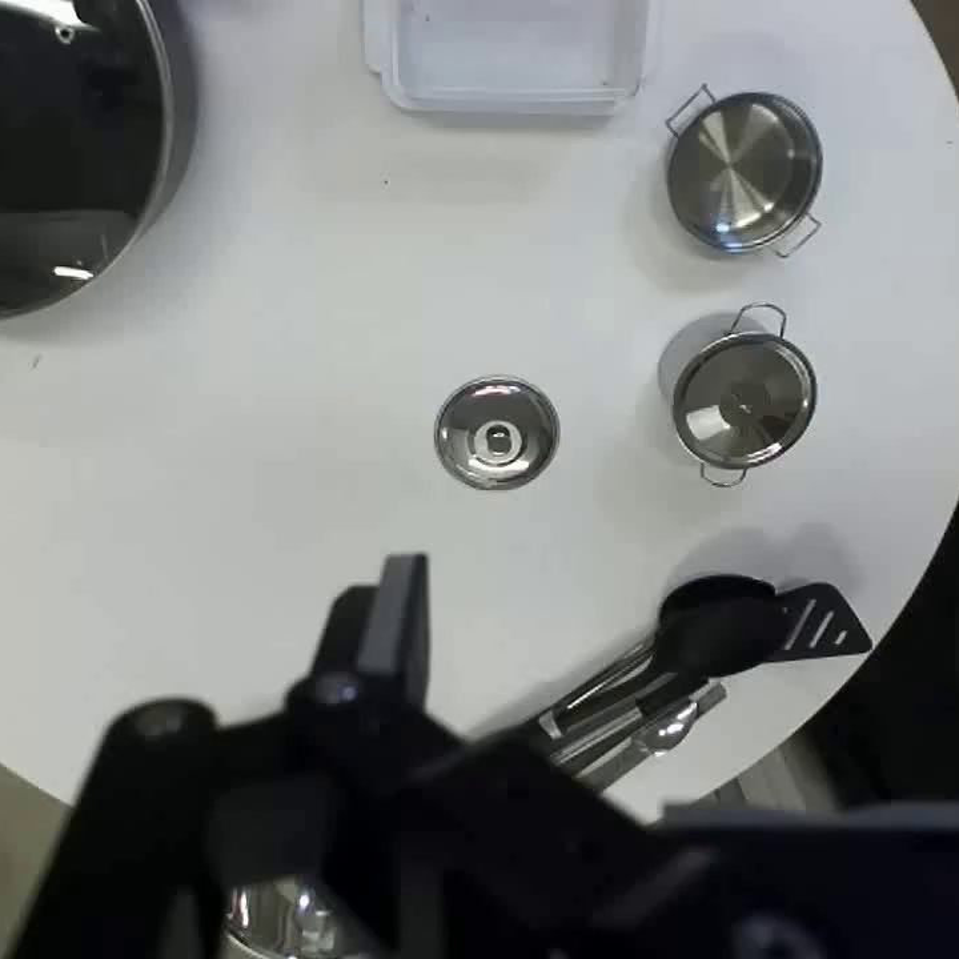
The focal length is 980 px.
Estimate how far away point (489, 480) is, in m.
0.74
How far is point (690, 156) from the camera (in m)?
0.64
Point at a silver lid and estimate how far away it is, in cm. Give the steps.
Pixel: (498, 428)
Edges: (436, 433), (558, 433)
Apparent size = 558 - 436 = 122 px
Physical size: about 9.1 cm
Distance from the camera = focal length * physical size / apparent size = 980 * 9.1 / 122 = 73.1 cm
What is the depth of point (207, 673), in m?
0.81
